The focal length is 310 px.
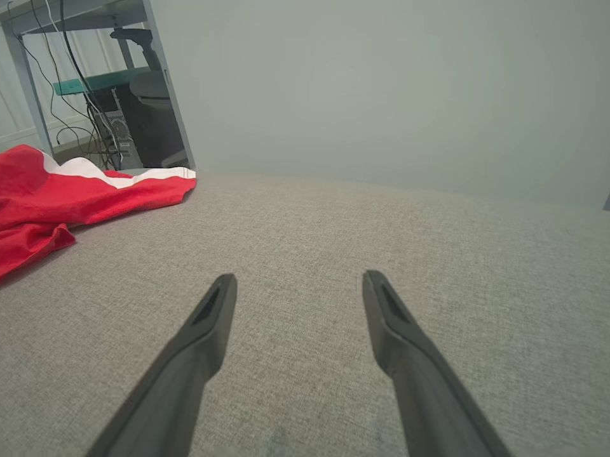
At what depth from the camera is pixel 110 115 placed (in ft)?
4.113

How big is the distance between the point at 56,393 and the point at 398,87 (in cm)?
62.8

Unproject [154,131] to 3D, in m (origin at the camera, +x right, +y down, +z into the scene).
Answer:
(-0.698, -0.452, 1.438)

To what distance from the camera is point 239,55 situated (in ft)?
2.265

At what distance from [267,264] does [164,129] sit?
1.475 m

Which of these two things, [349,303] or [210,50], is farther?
[210,50]

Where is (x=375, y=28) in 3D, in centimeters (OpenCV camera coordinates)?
(12.4, -35.1, 55.2)

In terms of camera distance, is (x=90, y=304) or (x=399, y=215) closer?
(x=90, y=304)

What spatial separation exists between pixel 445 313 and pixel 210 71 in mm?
766

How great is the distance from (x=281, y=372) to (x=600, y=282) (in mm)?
214

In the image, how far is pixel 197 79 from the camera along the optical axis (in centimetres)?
77.4

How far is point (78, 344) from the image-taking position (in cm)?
19.9

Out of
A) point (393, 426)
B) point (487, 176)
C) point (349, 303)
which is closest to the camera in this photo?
point (393, 426)

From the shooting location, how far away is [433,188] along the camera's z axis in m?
0.646

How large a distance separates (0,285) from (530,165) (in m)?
0.739

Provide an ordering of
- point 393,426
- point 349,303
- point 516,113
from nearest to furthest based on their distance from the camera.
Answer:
point 393,426
point 349,303
point 516,113

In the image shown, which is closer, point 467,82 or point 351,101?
point 467,82

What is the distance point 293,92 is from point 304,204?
0.430 metres

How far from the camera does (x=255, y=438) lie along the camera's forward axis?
14.3cm

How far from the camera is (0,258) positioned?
0.901ft

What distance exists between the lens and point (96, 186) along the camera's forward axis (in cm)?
39.7

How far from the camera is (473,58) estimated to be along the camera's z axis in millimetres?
514

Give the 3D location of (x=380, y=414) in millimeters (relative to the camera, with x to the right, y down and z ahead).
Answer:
(35, 86, 146)
